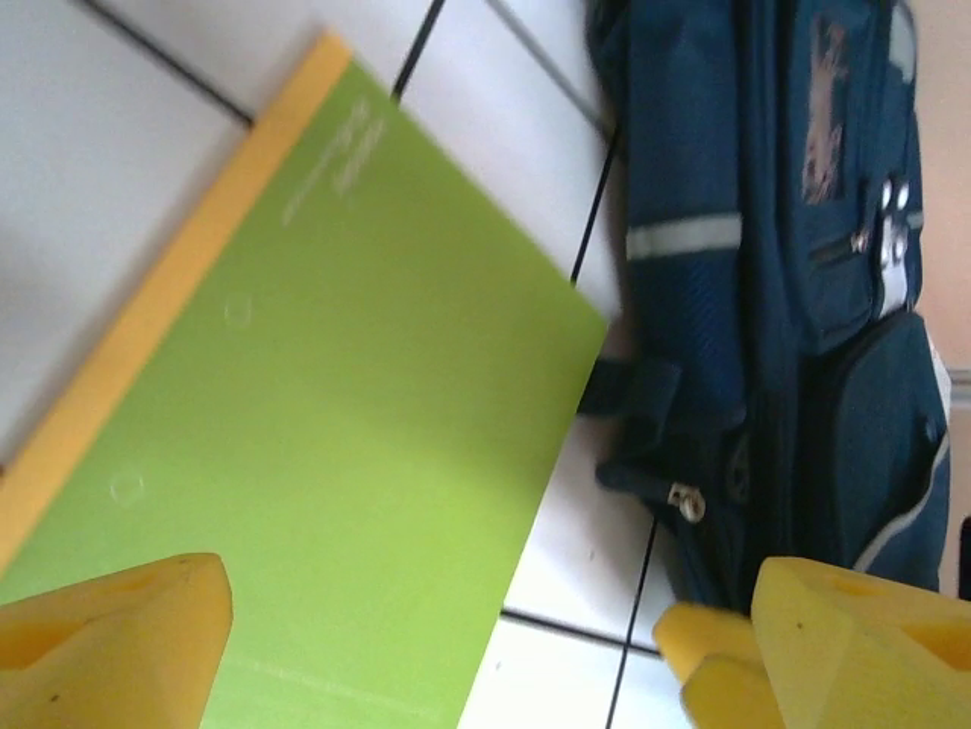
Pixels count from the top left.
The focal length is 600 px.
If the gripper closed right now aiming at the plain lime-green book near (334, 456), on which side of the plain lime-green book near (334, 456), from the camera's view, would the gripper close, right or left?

right

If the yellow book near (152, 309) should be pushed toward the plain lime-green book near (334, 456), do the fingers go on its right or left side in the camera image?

left

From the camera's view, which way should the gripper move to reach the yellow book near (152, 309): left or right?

left

